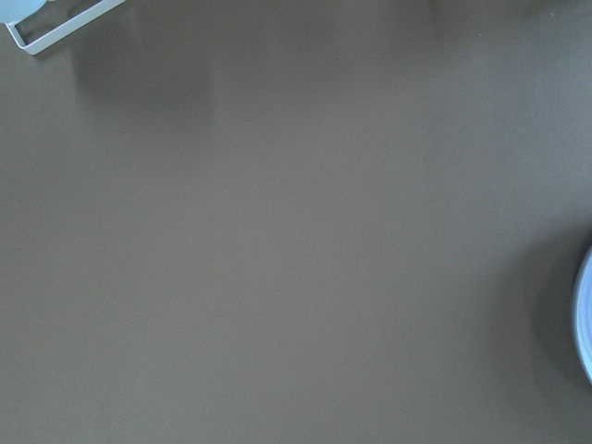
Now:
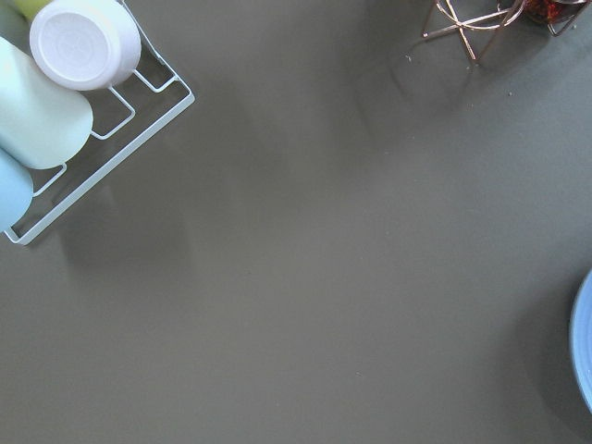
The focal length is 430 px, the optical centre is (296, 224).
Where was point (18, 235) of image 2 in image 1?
[25, 41]
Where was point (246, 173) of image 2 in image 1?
[290, 31]
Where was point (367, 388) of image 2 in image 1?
[365, 282]
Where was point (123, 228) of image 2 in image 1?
[143, 60]
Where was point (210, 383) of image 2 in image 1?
[209, 243]
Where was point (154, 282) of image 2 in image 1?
[167, 127]
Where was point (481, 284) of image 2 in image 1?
[505, 206]
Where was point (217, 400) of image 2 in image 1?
[213, 260]
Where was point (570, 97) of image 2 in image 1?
out of view
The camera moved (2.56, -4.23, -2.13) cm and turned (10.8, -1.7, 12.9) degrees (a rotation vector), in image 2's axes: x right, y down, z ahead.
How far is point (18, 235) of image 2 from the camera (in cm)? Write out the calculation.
In image 1: (25, 41)
Lens distortion: small
With the camera's turn undone = (25, 41) rotated by (-10.8, 1.7, -12.9) degrees = (31, 190)
Disparity in y = 190 - 235 = -45 px
Pixels from centre = 190 - 224 = -34 px
Depth = (focal length * move down - pixels from centre * move ahead) / disparity = (430 * (-4.23) - (-34) * (-2.13)) / (-45) = (-1818.9 - 72.42) / (-45) = -1891.32 / (-45) = 42.0 cm
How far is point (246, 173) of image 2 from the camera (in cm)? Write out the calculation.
In image 1: (290, 31)
Lens distortion: small
With the camera's turn undone = (290, 31) rotated by (-10.8, 1.7, -12.9) degrees = (271, 126)
Disparity in y = 126 - 173 = -47 px
Pixels from centre = 126 - 224 = -98 px
Depth = (focal length * move down - pixels from centre * move ahead) / disparity = (430 * (-4.23) - (-98) * (-2.13)) / (-47) = (-1818.9 - 208.74) / (-47) = -2027.64 / (-47) = 43.1 cm
